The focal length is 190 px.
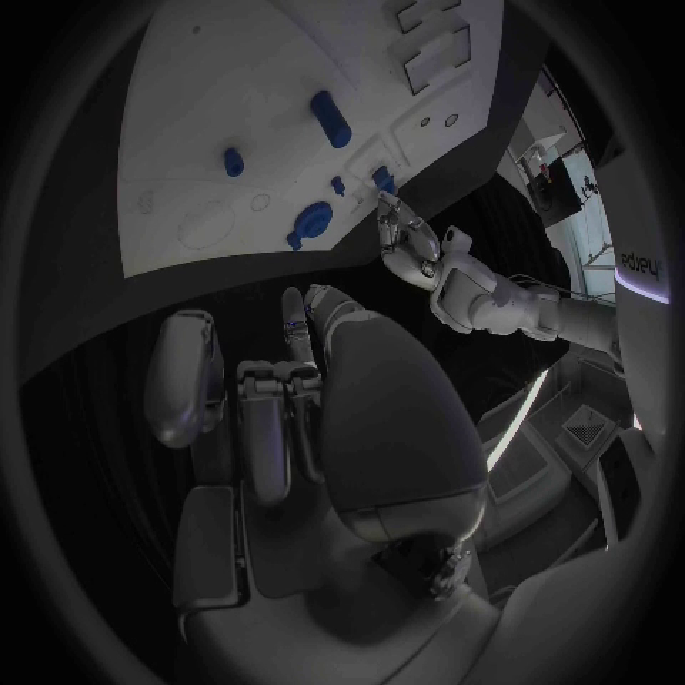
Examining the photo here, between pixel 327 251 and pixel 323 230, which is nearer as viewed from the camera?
pixel 323 230

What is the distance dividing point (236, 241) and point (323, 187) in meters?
0.13

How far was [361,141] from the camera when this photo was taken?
0.17 meters

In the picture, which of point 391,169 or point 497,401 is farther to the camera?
point 497,401

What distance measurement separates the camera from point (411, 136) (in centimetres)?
17.9

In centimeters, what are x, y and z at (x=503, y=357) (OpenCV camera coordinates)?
(100.3, 7.2, 91.8)

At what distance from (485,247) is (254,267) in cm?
132.4

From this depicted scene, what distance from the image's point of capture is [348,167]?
0.647ft

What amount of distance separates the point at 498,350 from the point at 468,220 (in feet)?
2.19

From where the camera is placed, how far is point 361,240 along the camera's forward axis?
0.52 meters

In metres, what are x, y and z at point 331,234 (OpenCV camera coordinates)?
(-0.015, -0.179, 0.373)

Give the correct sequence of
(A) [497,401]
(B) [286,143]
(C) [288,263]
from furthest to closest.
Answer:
1. (A) [497,401]
2. (C) [288,263]
3. (B) [286,143]

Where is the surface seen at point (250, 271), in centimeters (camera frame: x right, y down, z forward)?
(-16.3, -10.4, 32.0)

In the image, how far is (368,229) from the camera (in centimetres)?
45.8

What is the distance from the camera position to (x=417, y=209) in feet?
1.57

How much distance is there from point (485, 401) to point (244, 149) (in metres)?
1.38

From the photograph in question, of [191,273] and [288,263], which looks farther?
[288,263]

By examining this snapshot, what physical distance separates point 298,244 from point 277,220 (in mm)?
57

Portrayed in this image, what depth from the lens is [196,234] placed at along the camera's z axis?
6.29 inches

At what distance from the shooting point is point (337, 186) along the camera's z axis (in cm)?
21.5

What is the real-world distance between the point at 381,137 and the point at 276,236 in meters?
0.18

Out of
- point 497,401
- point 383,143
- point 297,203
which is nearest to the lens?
point 383,143

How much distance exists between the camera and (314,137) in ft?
0.42
